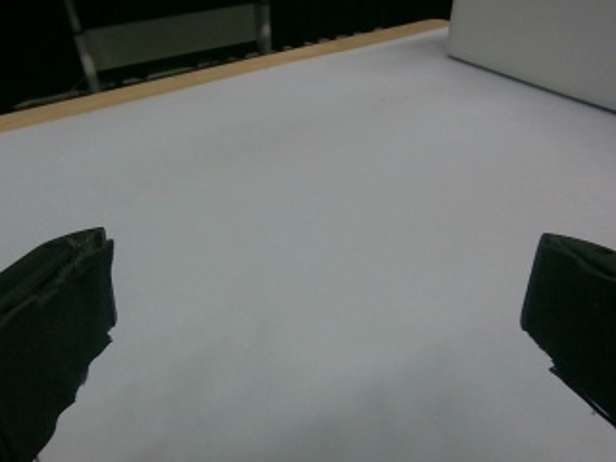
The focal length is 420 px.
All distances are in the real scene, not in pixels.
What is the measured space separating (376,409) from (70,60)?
5.901 feet

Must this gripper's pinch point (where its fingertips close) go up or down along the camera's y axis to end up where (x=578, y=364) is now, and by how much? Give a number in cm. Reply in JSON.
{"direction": "down", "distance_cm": 1.7}

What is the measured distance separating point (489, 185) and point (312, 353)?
0.186m

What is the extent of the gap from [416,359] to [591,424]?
0.228 feet

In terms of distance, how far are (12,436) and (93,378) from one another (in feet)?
0.446

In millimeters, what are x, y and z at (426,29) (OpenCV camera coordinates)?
(170, -291, 614)

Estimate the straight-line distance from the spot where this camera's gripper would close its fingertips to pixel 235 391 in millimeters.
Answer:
94

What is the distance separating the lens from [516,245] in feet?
0.833

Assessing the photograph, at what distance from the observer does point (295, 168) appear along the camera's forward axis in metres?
0.314

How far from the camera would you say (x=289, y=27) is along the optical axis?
2452mm

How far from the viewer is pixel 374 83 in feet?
1.454

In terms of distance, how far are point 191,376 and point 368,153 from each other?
219 millimetres

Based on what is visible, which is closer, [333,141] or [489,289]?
[489,289]

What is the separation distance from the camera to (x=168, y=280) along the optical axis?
0.225 metres

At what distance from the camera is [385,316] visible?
0.694ft

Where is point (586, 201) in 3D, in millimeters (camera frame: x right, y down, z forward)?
(185, -20, 290)

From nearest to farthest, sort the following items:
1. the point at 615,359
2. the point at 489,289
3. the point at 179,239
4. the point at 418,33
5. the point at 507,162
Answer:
1. the point at 615,359
2. the point at 489,289
3. the point at 179,239
4. the point at 507,162
5. the point at 418,33

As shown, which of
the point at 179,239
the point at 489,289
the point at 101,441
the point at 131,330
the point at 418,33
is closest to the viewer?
the point at 101,441

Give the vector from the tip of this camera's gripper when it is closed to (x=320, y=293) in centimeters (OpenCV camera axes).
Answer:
(0.5, 2.5, 10.8)

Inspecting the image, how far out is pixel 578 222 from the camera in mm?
272

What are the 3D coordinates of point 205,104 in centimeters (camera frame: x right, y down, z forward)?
(-10.0, -12.2, 39.8)

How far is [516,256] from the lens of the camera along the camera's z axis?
0.246 m

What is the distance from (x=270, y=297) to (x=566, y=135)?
29.6 cm

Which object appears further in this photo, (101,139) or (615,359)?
(101,139)

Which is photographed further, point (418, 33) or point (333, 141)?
point (418, 33)

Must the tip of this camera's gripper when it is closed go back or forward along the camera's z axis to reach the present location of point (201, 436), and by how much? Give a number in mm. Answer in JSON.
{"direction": "forward", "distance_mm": 49}

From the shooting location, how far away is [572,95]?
0.410 meters
